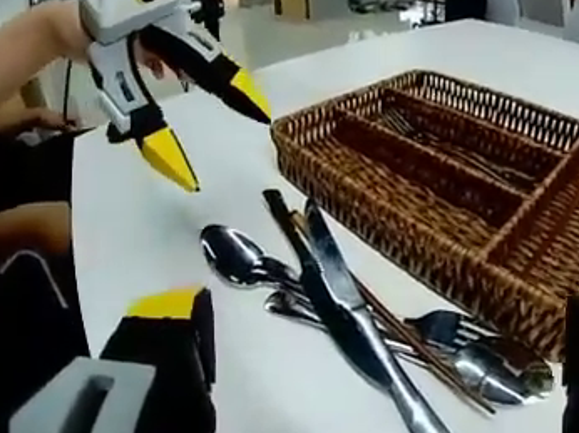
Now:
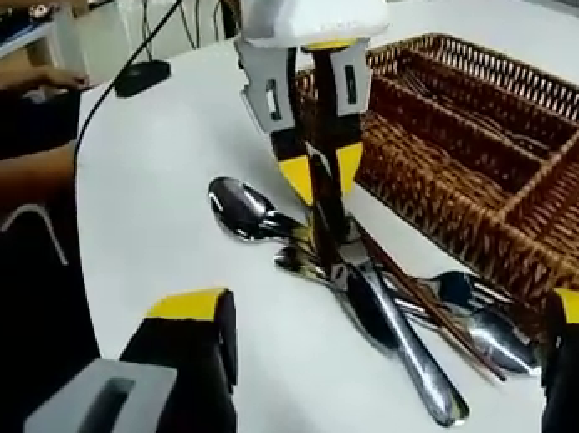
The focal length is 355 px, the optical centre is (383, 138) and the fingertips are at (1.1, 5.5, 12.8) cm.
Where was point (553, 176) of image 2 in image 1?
[537, 208]
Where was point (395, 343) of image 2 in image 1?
[386, 380]
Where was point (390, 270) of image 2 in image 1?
[378, 311]
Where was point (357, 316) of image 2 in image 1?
[348, 356]
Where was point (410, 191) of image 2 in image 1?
[394, 233]
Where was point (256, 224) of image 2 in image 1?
[248, 270]
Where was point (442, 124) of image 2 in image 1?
[425, 164]
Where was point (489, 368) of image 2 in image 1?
[479, 402]
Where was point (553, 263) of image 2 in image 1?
[535, 299]
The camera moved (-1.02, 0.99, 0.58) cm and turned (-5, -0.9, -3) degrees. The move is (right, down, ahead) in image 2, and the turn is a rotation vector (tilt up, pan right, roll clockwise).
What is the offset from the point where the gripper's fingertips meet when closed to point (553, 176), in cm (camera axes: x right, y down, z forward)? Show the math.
Match in image 1: (537, 208)
Lens distortion: too large to triangulate
Estimated depth ≈ 26.7 cm
Right of the camera ≈ 13.9 cm
Down from the camera ≈ 3.1 cm
From the fingertips = (right, down, depth) - fingertips = (13.9, 3.1, 26.7) - (1.1, 5.5, 12.8) = (12.8, -2.4, 13.9) cm
Would the fingertips close on that exact spot? no
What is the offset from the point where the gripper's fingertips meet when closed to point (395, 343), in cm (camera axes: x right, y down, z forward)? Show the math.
Match in image 1: (386, 380)
Lens distortion: too large to triangulate
Estimated depth ≈ 17.4 cm
Right of the camera ≈ 0.7 cm
Down from the camera ≈ 11.5 cm
From the fingertips = (right, down, depth) - fingertips = (0.7, 11.5, 17.4) - (1.1, 5.5, 12.8) = (-0.4, 6.0, 4.6) cm
Would the fingertips close on that exact spot? no
